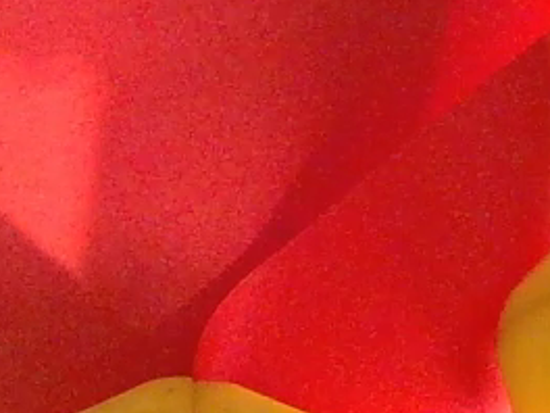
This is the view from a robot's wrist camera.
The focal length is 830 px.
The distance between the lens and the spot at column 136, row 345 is 96 mm.
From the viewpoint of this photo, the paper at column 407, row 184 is 111 mm away.
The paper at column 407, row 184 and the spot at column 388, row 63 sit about 16 mm from each other.
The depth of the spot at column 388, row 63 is 112 mm.
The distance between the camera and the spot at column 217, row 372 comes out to 99 mm.
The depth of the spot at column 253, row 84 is 104 mm.
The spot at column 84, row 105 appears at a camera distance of 95 mm.
